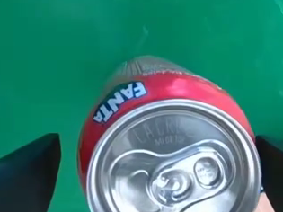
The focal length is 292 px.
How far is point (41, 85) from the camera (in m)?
0.205
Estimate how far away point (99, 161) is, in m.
0.088
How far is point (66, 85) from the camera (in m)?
0.205
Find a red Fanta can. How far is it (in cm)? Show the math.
Location: (169, 169)
Opposite edges: (78, 155), (258, 155)
Span in pixels = 258 − 78 = 180 px
Physical span ≈ 5.7 cm
Distance = focal length × physical span ÷ span in pixels = 292 × 5.7 ÷ 180 = 9.2 cm
